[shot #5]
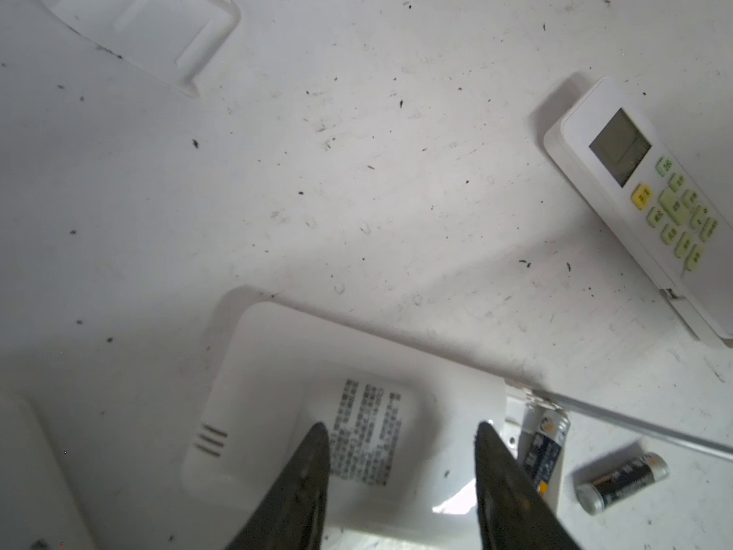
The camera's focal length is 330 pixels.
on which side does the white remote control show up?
right
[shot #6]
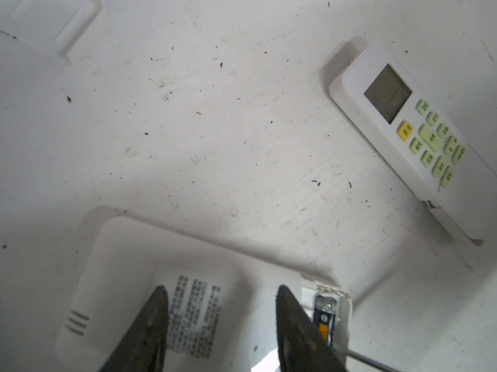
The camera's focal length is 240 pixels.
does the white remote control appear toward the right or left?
left
